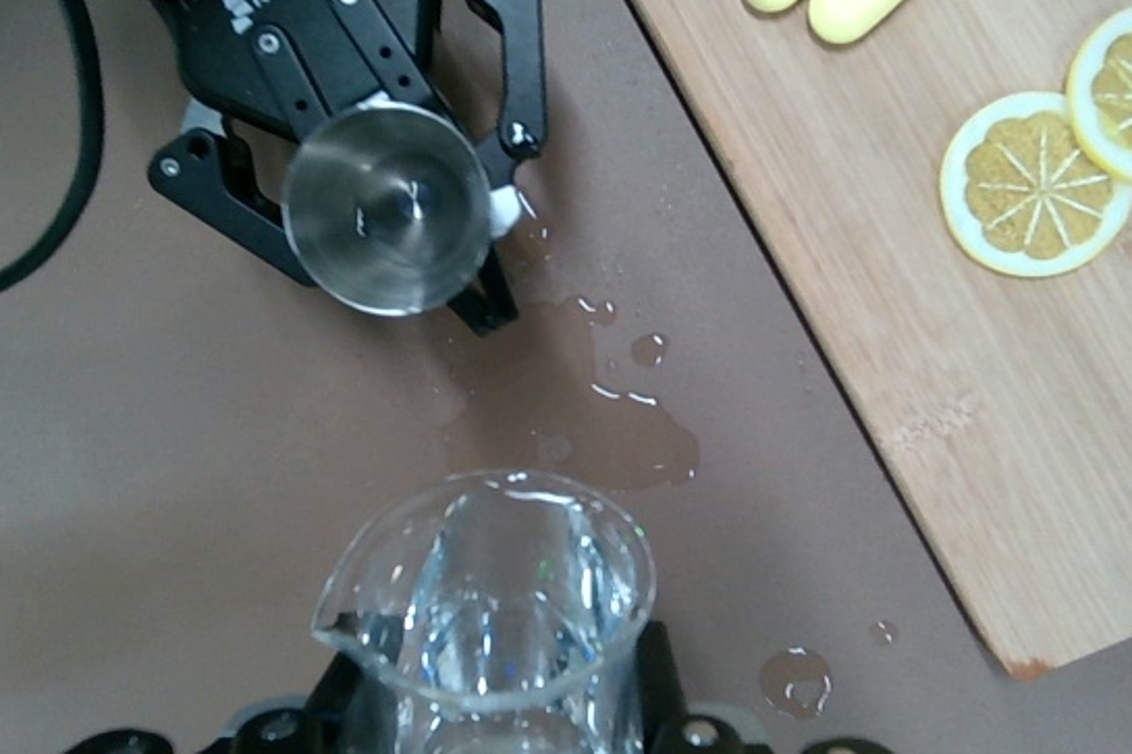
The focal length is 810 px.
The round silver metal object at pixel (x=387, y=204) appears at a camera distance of 0.171 m.
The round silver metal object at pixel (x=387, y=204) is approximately 0.042 m in width.
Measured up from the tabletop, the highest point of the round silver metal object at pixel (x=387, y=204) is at 0.150 m.
